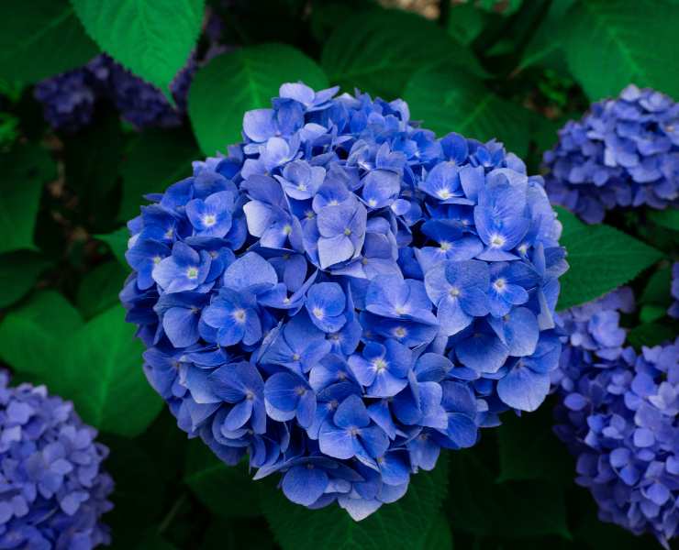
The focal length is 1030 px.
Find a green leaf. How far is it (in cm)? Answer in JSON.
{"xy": [367, 531], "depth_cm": 42.5}
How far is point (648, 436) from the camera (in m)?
0.437
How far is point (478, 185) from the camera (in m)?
0.401
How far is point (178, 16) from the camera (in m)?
0.488
